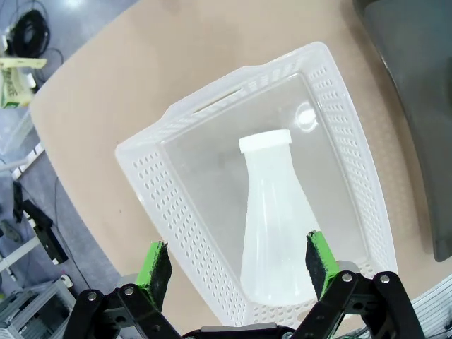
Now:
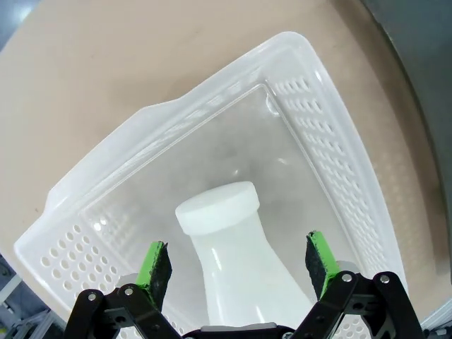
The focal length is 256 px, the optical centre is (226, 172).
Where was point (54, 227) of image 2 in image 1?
[143, 146]
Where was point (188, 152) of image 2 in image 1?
[248, 111]
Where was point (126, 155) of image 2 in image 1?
[226, 91]
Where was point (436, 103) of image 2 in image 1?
[418, 103]
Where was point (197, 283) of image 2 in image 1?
[235, 212]
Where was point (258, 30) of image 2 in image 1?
[301, 42]
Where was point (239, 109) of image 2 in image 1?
[284, 88]
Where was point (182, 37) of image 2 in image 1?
[254, 39]
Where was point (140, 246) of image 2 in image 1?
[199, 176]
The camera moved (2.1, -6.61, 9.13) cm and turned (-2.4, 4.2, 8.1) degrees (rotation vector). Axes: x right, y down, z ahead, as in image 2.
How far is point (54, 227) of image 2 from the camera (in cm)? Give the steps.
Same point in image 1: (143, 146)
Lens distortion: too large to triangulate
Estimated depth ≈ 16.3 cm
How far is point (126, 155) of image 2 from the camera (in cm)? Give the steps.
Same point in image 1: (226, 91)
Lens distortion: too large to triangulate
Estimated depth ≈ 11.0 cm
